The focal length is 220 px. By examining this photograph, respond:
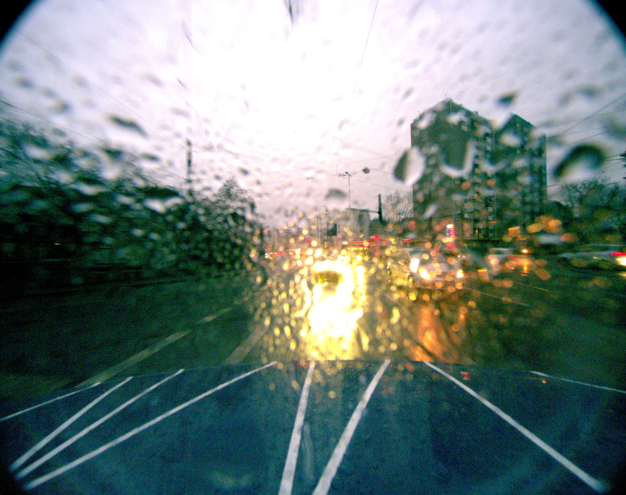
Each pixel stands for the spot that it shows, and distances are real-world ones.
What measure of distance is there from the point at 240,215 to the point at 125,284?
1119 cm

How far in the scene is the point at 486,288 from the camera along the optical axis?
907cm

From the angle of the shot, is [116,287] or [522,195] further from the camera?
[522,195]

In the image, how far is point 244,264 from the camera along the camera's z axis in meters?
22.1

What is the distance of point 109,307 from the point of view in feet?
23.8

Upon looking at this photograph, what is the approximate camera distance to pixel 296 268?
22.0 meters

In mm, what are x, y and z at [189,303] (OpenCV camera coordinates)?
(-4297, 1827, 7567)

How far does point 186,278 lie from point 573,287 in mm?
19923

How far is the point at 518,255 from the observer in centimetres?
1417

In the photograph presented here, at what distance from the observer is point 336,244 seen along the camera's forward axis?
4471cm

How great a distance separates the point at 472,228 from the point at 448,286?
235 feet

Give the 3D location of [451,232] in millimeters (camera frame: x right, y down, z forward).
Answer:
(31407, -4025, 50200)

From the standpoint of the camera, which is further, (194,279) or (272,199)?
(272,199)

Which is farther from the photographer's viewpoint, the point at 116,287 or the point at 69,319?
the point at 116,287

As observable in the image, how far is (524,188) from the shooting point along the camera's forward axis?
71.7m

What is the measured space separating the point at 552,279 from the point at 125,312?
18.5 meters

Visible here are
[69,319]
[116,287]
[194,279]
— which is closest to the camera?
[69,319]

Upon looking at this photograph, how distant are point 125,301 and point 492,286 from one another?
1511cm

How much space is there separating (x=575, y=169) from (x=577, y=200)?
3128 inches

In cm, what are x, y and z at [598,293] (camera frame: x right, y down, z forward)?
(1000, 151, 773)

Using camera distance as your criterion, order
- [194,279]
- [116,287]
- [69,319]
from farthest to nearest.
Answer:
1. [194,279]
2. [116,287]
3. [69,319]

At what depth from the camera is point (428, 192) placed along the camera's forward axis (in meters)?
67.2

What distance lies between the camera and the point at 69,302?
831cm
